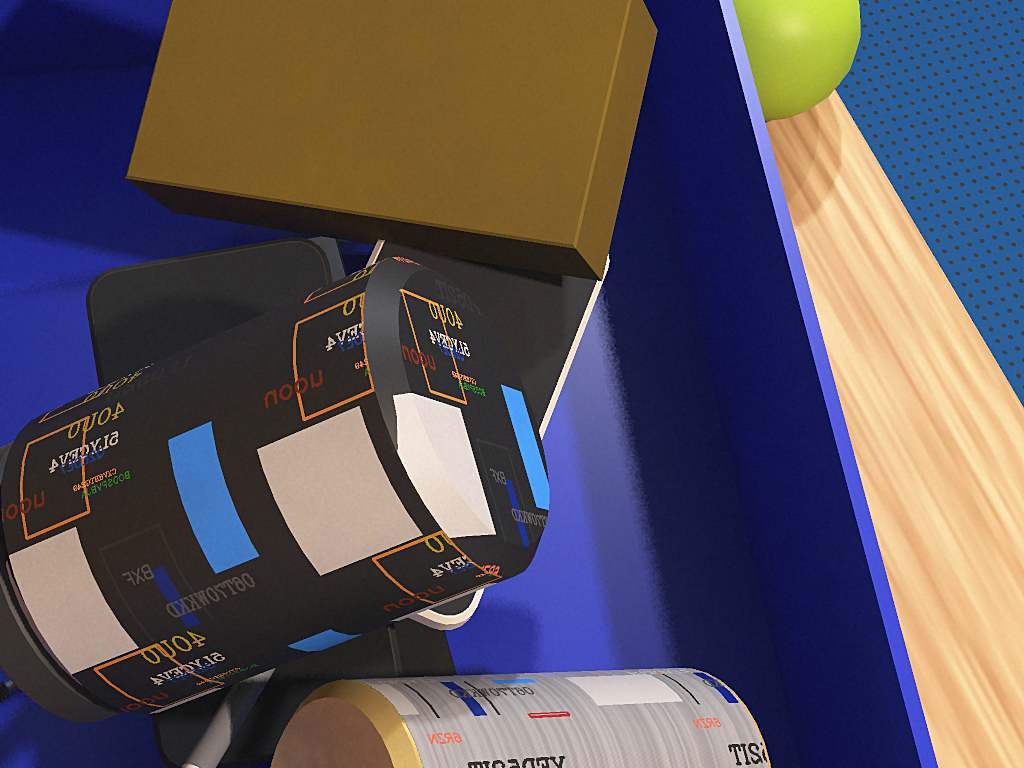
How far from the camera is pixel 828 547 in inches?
24.19

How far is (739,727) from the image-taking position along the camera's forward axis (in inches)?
21.92

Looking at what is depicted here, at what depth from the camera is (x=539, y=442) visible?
1.811 feet

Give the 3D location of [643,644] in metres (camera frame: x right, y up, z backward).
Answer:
(0.043, -0.085, -0.689)

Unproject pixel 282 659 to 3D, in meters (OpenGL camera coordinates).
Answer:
(-0.058, -0.070, -0.533)

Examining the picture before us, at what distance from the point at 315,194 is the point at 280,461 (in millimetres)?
148

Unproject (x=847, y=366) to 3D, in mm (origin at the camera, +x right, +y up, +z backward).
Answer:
(121, 6, -759)

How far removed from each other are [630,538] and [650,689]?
16.1cm

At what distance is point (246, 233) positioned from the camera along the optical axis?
77.1 centimetres

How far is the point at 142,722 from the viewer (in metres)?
0.663

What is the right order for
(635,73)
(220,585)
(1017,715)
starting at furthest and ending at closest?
1. (1017,715)
2. (635,73)
3. (220,585)

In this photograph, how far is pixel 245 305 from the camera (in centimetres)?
63.5

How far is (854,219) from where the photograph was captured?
79.6cm

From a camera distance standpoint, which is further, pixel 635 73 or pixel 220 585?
pixel 635 73

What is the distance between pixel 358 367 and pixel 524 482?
0.064 meters

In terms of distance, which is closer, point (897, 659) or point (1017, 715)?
point (897, 659)

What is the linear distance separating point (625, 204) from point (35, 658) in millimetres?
334

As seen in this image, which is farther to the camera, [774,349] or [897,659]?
[774,349]

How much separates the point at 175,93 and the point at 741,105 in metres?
0.178

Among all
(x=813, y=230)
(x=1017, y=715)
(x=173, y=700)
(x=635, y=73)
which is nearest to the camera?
(x=173, y=700)

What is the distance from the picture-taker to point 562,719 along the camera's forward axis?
1.716 ft

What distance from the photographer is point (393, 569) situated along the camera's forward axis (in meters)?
0.501

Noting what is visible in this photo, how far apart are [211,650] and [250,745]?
98mm
